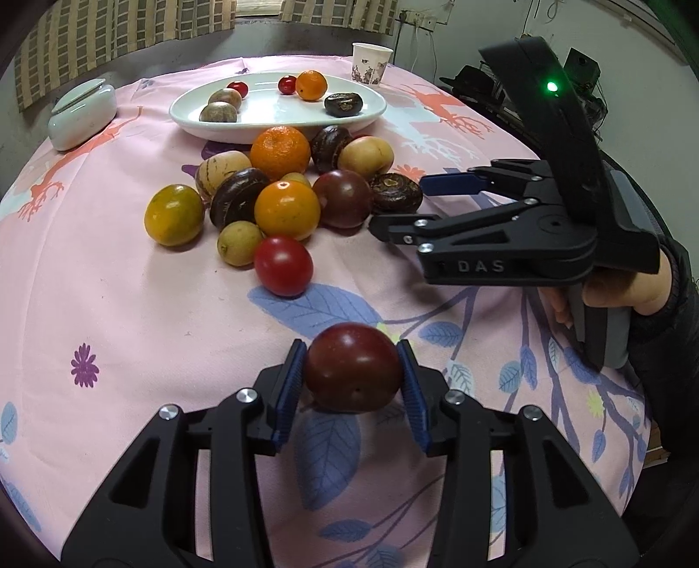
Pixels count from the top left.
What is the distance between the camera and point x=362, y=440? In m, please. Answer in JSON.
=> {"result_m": 0.104}
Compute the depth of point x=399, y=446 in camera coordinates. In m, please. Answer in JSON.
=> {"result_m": 0.104}
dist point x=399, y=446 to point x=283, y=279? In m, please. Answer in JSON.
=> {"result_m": 0.098}
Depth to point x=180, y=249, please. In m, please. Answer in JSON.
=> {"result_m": 0.148}
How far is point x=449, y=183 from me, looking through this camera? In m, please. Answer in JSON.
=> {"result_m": 0.196}
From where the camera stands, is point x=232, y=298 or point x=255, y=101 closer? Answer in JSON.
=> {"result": "point x=232, y=298"}
